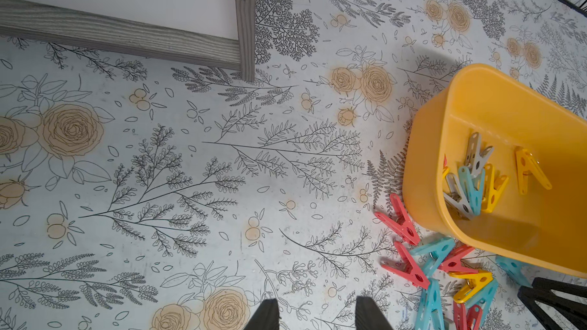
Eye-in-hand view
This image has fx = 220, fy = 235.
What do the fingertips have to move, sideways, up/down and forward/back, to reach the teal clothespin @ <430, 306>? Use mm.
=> Right 123 mm / down 124 mm / forward 86 mm.
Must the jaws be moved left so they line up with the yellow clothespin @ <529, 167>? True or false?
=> False.
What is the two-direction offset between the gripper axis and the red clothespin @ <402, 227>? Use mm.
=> Right 92 mm / down 52 mm.
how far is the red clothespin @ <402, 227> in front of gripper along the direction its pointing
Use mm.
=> About 119 mm.
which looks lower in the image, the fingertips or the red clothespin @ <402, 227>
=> The fingertips.
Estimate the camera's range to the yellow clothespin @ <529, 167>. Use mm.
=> About 292 mm.
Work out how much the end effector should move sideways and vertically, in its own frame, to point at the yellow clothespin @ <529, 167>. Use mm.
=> Right 291 mm / down 28 mm.
